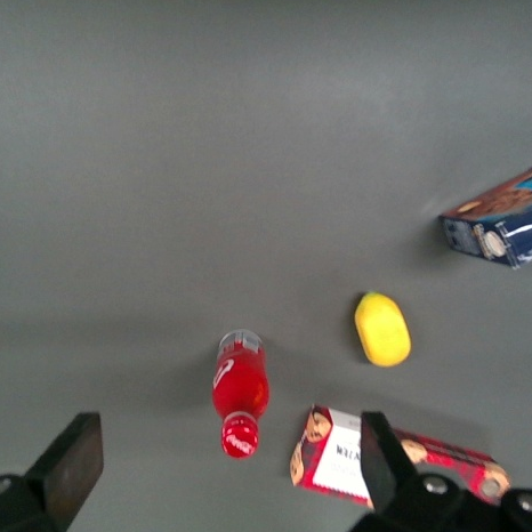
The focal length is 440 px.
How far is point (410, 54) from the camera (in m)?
0.458
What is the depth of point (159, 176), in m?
0.472
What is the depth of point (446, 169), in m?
0.480
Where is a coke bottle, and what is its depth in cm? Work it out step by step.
Location: (240, 381)
Endpoints: (212, 394), (268, 394)
Apparent size = 268 - 212 = 56 px
Real size ≈ 4.9 cm
Depth = focal length * real size / apparent size = 440 * 4.9 / 56 = 38.5 cm
